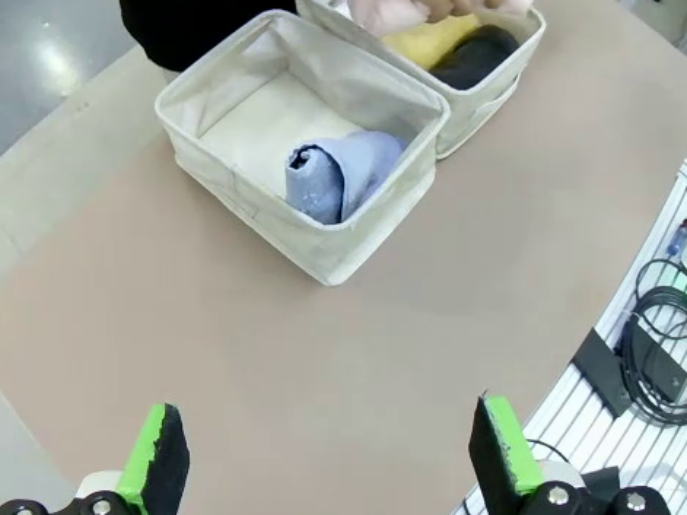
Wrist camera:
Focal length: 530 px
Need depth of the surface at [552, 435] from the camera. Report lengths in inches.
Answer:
Around 27.9in.
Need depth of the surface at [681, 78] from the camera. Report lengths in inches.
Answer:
Around 31.6in.
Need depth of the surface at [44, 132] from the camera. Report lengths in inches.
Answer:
Around 66.2in.
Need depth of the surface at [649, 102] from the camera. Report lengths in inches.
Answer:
Around 30.2in.
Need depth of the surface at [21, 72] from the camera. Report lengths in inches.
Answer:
Around 71.6in.
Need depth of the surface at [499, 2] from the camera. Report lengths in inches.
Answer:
Around 20.1in.
